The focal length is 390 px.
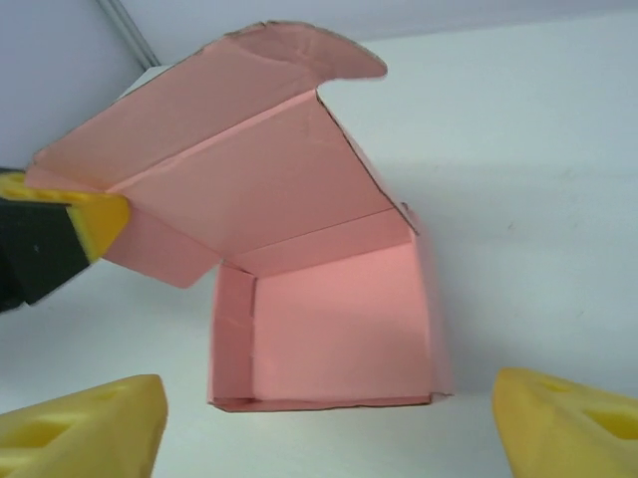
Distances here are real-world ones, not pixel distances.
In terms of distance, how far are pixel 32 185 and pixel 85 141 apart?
0.133 feet

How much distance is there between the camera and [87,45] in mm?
702

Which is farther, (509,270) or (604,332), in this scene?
(509,270)

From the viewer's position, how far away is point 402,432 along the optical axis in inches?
9.52

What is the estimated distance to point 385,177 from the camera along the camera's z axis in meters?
0.385

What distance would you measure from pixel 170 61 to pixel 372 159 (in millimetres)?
587

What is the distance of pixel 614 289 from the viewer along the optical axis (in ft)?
0.839

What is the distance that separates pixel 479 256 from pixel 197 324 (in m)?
0.242

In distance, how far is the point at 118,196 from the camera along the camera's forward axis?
0.212 metres

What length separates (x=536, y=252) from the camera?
28.9cm

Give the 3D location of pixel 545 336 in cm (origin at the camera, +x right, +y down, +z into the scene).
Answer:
(14.6, 6.3, 25.1)

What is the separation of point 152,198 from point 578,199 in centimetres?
31.2

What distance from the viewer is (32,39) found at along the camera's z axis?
24.76 inches

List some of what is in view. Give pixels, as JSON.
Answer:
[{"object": "open tray", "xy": [339, 329]}]

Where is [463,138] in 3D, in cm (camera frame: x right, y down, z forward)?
(14.1, -9.9, 38.6)

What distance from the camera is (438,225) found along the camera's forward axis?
0.330 metres

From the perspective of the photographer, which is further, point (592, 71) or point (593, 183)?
point (592, 71)

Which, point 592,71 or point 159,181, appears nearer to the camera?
point 159,181
